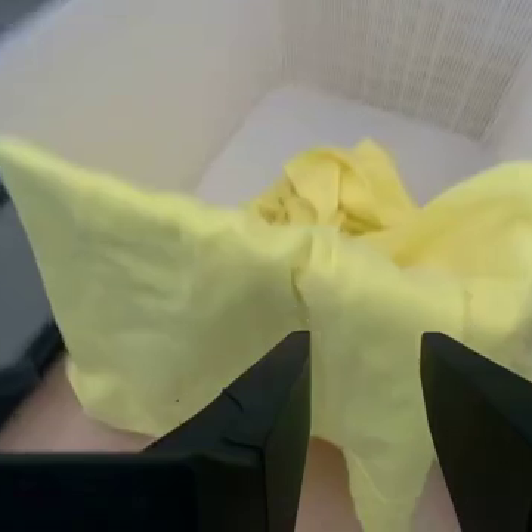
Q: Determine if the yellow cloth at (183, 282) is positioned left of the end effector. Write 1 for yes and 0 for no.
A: 1
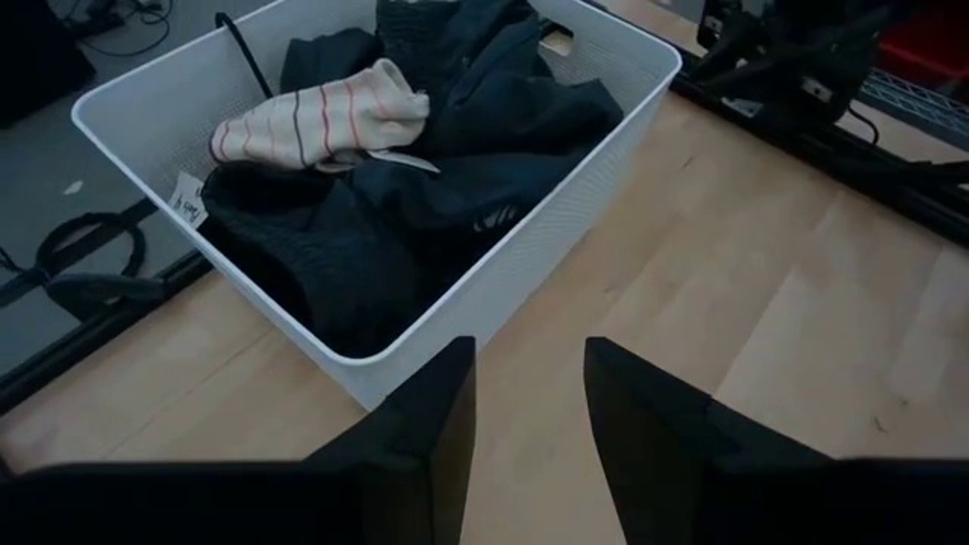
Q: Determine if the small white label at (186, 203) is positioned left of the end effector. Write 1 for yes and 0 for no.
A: 1
